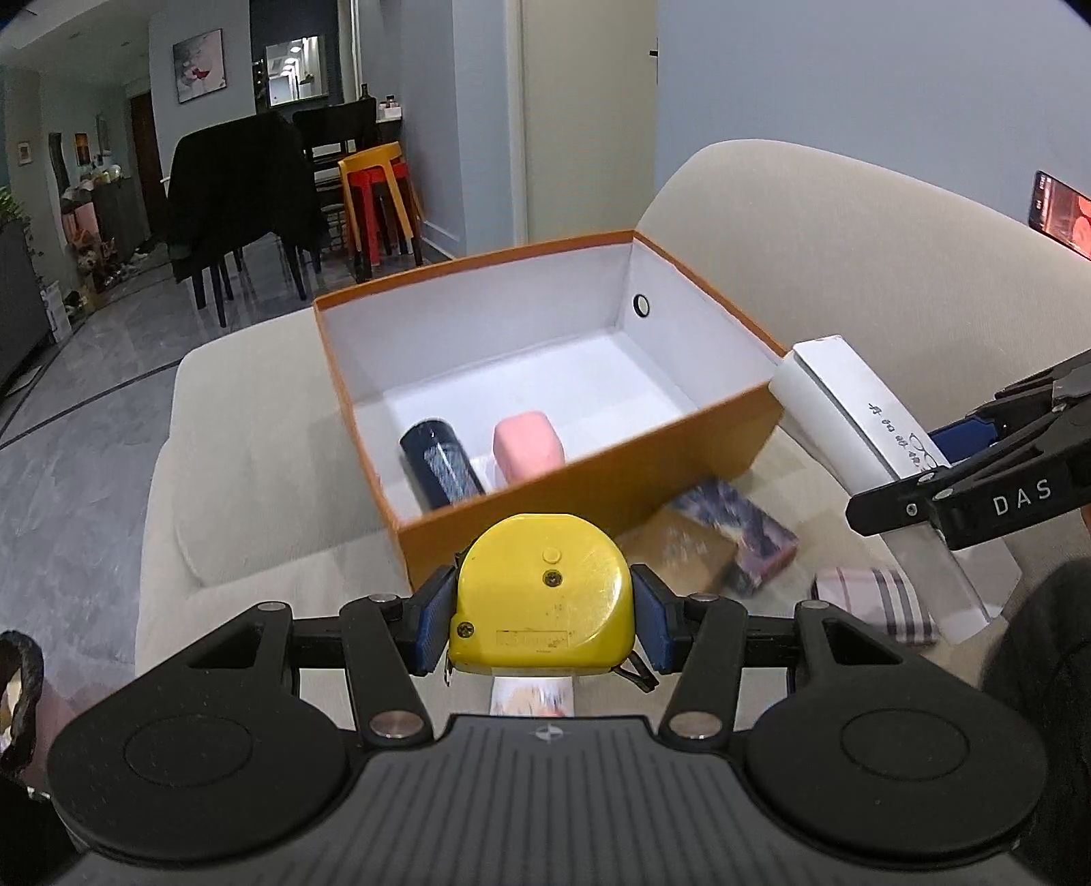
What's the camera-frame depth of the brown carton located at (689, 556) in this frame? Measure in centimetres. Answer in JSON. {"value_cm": 27.9}
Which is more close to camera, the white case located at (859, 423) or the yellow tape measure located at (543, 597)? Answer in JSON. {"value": "yellow tape measure"}
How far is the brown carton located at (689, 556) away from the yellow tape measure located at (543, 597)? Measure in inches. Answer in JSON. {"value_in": 7.0}
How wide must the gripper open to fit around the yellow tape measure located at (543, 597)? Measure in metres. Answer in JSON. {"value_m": 0.044}
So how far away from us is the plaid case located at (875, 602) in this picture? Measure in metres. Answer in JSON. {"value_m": 0.269}
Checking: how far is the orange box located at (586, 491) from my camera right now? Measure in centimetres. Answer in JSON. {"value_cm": 27.4}
